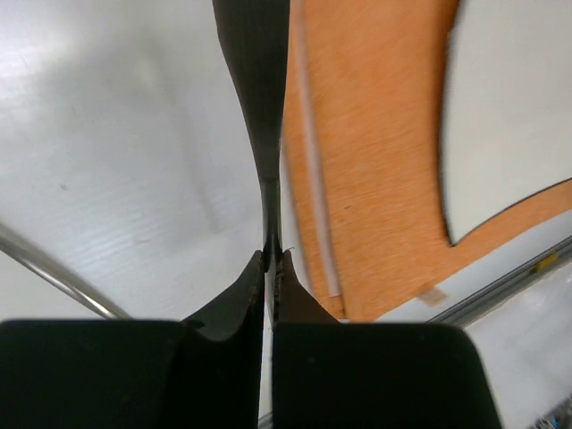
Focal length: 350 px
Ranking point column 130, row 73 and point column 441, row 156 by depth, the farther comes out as point column 441, row 156.
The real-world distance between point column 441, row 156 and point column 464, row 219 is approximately 7.6 cm.
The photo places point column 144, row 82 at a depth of 19.3 cm.
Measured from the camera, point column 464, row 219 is 33.0 cm away.
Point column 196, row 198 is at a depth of 23.4 cm.
